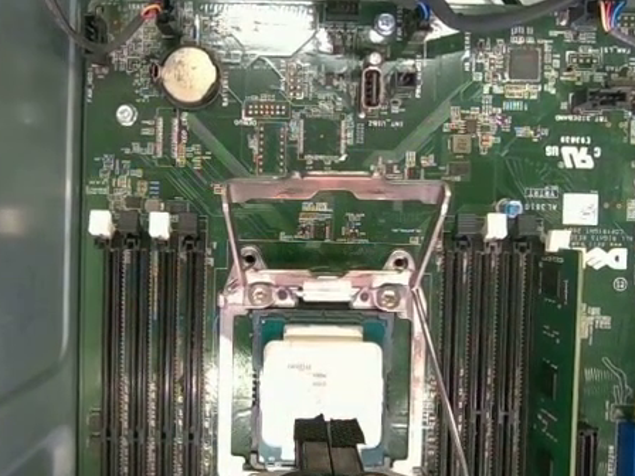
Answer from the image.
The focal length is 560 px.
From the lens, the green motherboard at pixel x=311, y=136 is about 209 mm away.
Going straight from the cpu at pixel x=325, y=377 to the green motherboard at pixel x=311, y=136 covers 88 mm.
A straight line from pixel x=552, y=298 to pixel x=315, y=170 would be 94 mm long.
